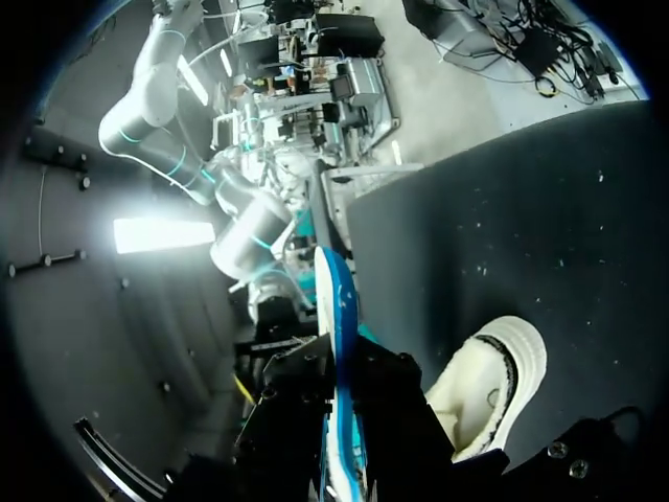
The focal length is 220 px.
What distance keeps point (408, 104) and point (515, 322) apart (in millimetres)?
1655

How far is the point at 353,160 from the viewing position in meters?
2.759

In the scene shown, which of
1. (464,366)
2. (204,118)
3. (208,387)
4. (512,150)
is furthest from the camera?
(204,118)

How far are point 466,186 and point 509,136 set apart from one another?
70 mm

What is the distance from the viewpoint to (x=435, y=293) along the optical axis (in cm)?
27.2

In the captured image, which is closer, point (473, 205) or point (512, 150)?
point (512, 150)

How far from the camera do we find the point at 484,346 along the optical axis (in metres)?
0.123

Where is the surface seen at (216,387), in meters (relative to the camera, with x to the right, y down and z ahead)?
(-2.278, 2.415, 3.088)

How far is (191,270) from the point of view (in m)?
3.187

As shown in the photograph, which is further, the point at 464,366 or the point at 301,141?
the point at 301,141

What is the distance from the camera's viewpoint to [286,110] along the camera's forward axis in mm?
1677

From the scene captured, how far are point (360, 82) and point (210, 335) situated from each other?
440.2 cm

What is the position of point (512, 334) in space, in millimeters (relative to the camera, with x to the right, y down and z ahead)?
(129, 58, 121)

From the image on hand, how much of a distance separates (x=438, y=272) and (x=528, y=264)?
137 mm

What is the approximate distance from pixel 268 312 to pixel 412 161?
1531 mm

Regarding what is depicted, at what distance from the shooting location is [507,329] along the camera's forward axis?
127mm

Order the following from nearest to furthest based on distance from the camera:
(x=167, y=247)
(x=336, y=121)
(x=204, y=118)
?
(x=167, y=247), (x=336, y=121), (x=204, y=118)

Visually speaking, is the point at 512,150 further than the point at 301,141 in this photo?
No

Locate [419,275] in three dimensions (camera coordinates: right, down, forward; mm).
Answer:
(116, 28, 308)

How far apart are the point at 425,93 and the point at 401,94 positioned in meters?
0.322

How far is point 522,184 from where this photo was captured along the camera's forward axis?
11.3 cm

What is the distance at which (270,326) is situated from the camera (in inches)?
11.37

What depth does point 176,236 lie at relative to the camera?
1.816 m
